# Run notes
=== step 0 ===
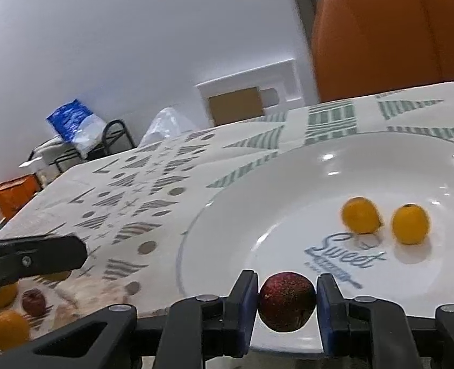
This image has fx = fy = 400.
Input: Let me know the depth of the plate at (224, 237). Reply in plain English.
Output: It's roughly 0.28 m from the lens.
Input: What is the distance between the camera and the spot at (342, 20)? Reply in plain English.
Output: The spot at (342, 20) sits about 0.64 m away.
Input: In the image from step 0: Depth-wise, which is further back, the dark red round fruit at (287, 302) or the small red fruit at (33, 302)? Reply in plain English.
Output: The small red fruit is deeper.
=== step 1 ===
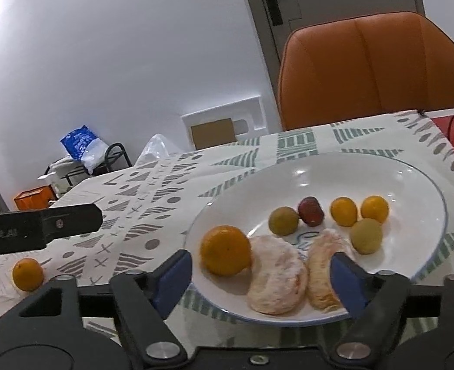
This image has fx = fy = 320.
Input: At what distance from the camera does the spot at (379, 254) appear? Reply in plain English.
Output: 0.22 m or so.
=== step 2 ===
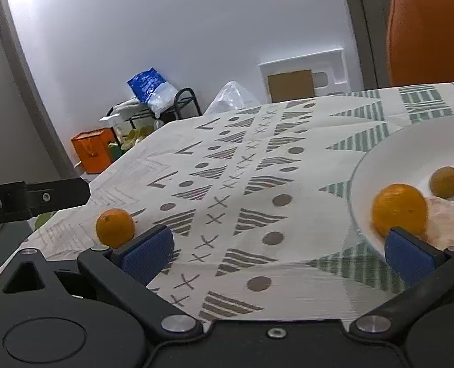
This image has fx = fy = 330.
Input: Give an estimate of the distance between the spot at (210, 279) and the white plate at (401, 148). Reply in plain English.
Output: Roughly 0.20 m.
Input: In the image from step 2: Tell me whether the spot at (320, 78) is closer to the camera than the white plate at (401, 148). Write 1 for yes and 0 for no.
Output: 0
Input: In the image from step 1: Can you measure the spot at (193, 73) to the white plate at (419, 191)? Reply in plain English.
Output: Approximately 1.64 m.
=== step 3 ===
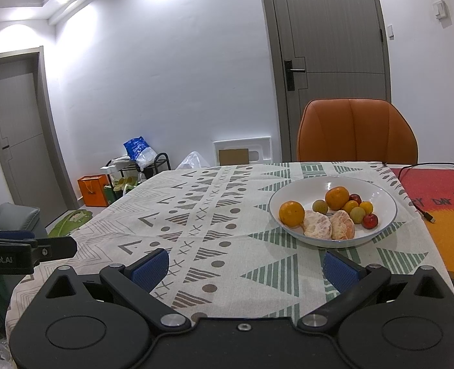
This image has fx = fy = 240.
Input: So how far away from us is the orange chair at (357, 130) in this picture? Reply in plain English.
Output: About 0.80 m from the camera.
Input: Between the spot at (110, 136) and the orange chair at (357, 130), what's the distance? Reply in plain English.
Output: I get 2.22 m.
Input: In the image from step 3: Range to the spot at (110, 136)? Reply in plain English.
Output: Looks like 2.23 m.
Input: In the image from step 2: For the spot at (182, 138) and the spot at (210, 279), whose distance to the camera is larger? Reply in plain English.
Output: The farther one is the spot at (182, 138).
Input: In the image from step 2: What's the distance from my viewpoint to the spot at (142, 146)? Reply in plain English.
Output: 0.59 m, roughly.
